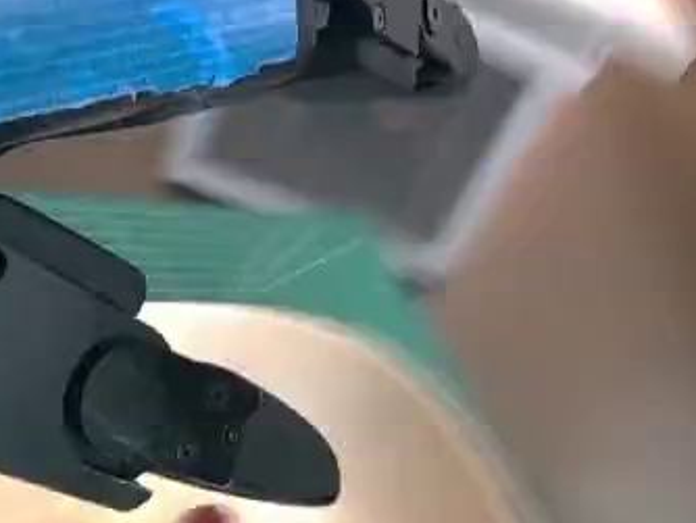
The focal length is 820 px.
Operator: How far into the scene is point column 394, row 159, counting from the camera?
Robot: Maybe 165.4 centimeters.
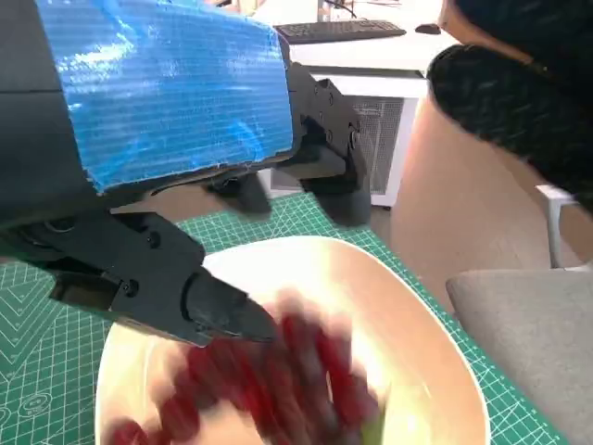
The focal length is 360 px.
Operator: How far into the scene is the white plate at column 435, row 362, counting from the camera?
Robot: Maybe 25.8 centimeters.
